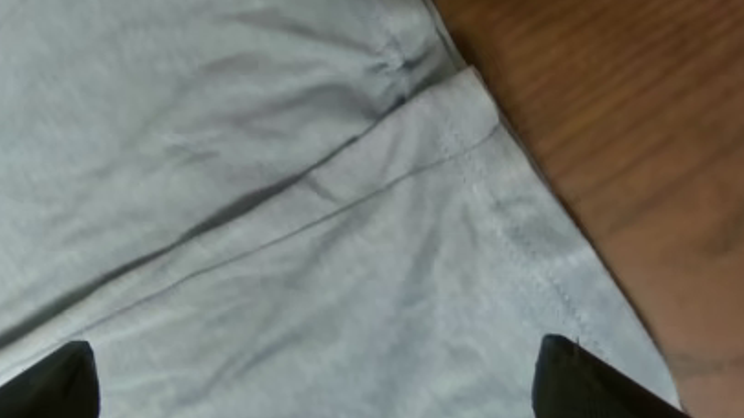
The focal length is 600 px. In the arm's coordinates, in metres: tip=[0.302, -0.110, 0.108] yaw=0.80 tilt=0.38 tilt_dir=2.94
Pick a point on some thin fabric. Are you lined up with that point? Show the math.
Thin fabric: pixel (120, 129)
Going straight down, the gripper lands at: (384, 232)
Gap right in the picture: about -0.102 m
Gap up in the picture: about 0.036 m
Picture right, in the arm's axes = (cos(yaw), sin(yaw)) = (cos(0.80), sin(0.80)) = (0.697, 0.717)
Picture up, in the arm's axes = (-sin(yaw), cos(yaw)) = (-0.717, 0.697)
Move = gap right * picture right + gap up * picture up = -0.102 * (0.697, 0.717) + 0.036 * (-0.717, 0.697) = (-0.097, -0.048) m
New position = tip + move = (0.302, -0.110) + (-0.097, -0.048) = (0.205, -0.158) m
Distance to move = sqrt((-0.097)^2 + (-0.048)^2) = 0.108 m
Lined up (within 0.02 m)? 0.108 >= 0.02, so no
